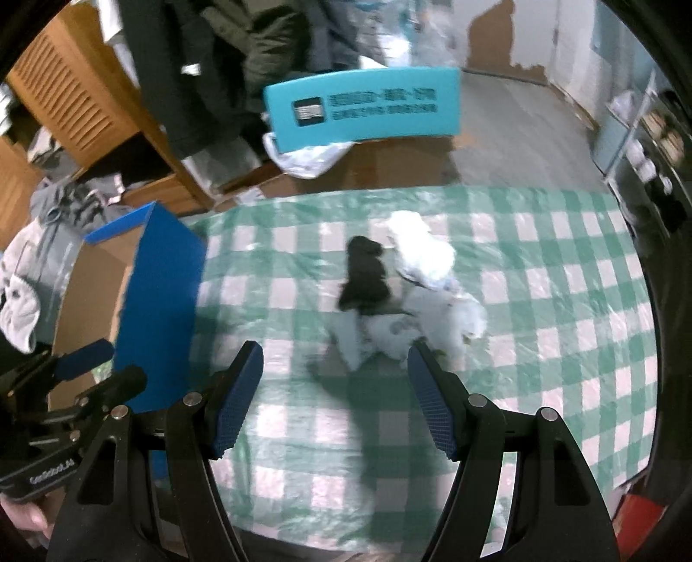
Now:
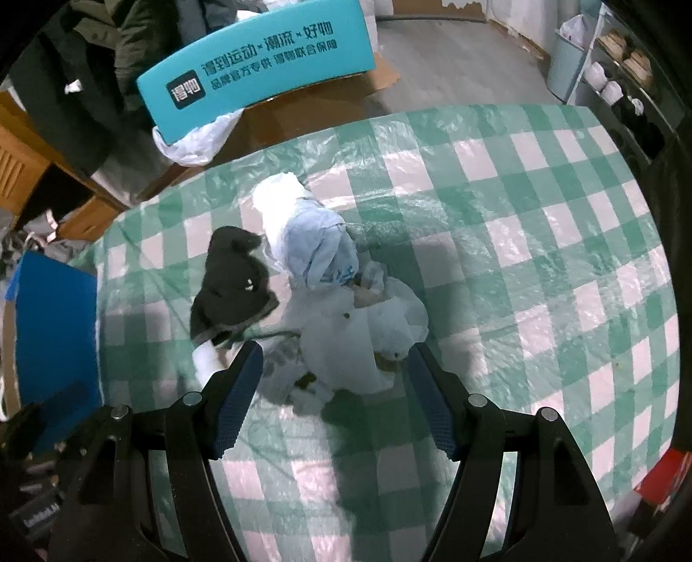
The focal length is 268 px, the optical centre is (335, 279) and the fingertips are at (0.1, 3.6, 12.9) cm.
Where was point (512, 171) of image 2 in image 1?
[547, 238]
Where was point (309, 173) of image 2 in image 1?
[423, 214]
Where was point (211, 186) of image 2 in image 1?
[347, 203]
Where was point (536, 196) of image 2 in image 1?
[560, 257]
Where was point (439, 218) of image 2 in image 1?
[498, 261]
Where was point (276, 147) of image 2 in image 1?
[401, 190]
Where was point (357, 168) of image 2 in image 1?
[453, 218]
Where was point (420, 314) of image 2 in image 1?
[485, 317]
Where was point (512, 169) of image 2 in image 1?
[548, 237]
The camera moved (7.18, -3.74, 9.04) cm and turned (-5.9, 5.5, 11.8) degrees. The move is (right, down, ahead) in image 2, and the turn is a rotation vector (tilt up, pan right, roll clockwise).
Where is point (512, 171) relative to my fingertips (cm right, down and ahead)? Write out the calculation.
Match in image 1: (547, 238)
Lens distortion: too large to triangulate
Estimated depth ≈ 17.0 cm
Right of the camera ≈ 14.5 cm
Down from the camera ≈ -8.9 cm
From the fingertips = (right, down, depth) - fingertips = (14.5, -8.9, 17.0) - (0.1, 3.6, 12.9) = (14.4, -12.5, 4.1) cm
Would the fingertips close on that exact spot? no
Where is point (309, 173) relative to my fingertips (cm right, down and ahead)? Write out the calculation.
Match in image 1: (423, 214)
Lens distortion: too large to triangulate
Estimated depth ≈ 19.4 cm
Right of the camera ≈ -2.0 cm
Down from the camera ≈ -8.2 cm
From the fingertips = (right, down, depth) - fingertips = (-2.0, -8.2, 19.4) - (0.1, 3.6, 12.9) = (-2.1, -11.8, 6.5) cm
Would the fingertips close on that exact spot? no
